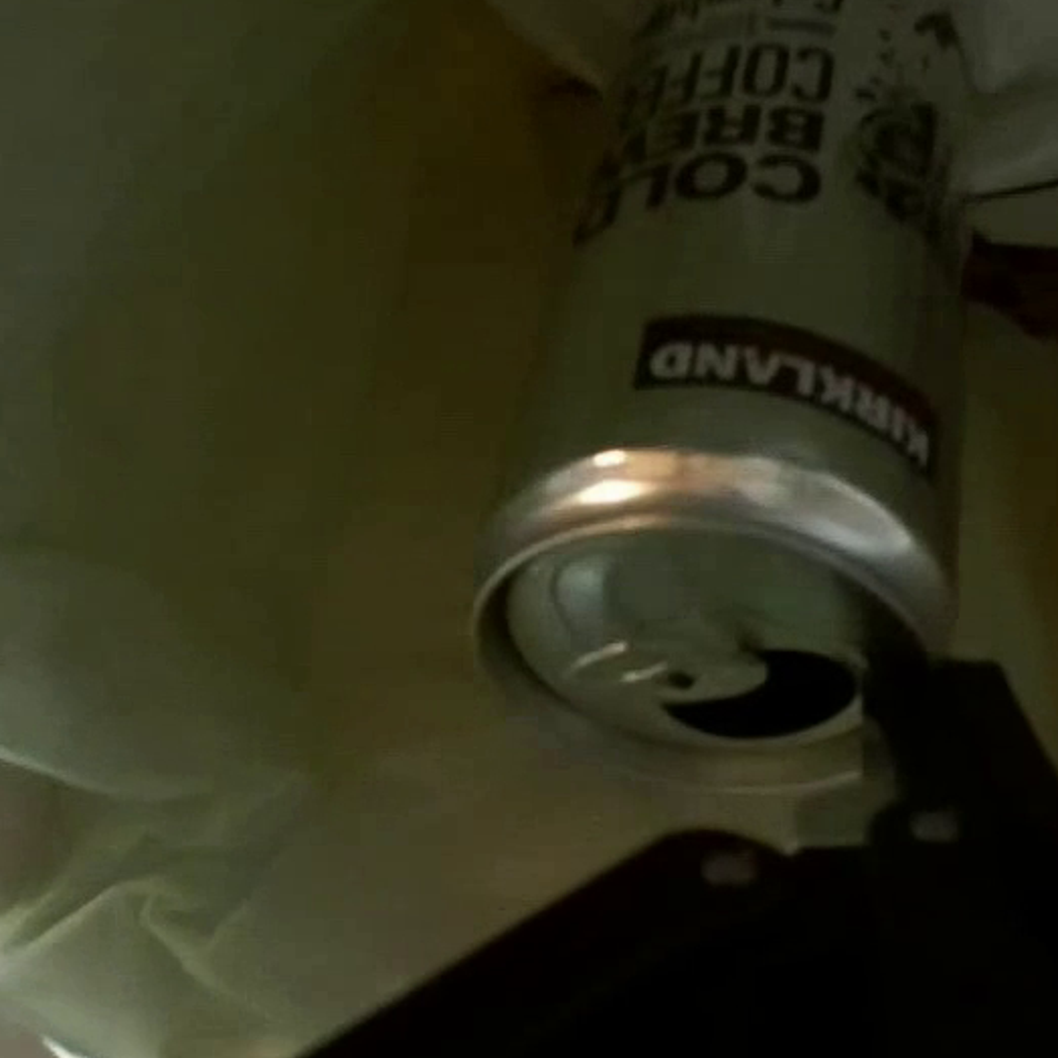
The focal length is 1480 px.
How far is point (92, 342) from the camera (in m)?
0.182
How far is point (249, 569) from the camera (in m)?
0.208
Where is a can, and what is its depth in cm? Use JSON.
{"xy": [717, 557], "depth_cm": 16.0}
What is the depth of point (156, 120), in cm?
18.6
